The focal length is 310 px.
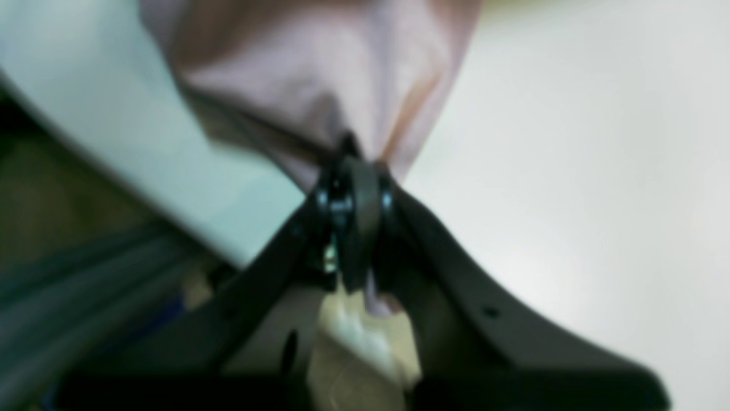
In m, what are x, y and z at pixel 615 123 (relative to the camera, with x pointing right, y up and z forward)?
(0.099, 0.033, 0.122)

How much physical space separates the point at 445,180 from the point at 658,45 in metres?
0.093

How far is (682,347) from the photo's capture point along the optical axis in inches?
6.03

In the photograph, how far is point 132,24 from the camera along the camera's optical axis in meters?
0.111

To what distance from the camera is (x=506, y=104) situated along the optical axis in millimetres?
121

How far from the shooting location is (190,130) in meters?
0.119

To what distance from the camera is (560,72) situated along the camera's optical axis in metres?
0.117

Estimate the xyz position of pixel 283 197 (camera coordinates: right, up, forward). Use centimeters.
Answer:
(-3.3, 0.3, 12.7)

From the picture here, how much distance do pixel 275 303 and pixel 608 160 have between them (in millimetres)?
139

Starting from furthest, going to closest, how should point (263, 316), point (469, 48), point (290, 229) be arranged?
point (469, 48) > point (290, 229) > point (263, 316)

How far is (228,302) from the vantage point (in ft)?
0.202

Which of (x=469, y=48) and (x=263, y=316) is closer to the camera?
(x=263, y=316)

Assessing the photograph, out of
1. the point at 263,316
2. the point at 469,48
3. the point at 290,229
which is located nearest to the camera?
the point at 263,316

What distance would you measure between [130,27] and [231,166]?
59 mm

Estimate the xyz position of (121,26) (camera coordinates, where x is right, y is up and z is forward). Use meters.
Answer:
(-0.088, 0.064, 0.111)

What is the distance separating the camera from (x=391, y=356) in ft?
0.495

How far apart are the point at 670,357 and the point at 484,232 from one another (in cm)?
12.3

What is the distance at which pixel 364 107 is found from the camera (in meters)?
0.111

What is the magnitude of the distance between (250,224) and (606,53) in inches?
6.05

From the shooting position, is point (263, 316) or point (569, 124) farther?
point (569, 124)

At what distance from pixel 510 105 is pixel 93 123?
16.0 cm

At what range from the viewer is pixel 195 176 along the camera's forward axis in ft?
0.410
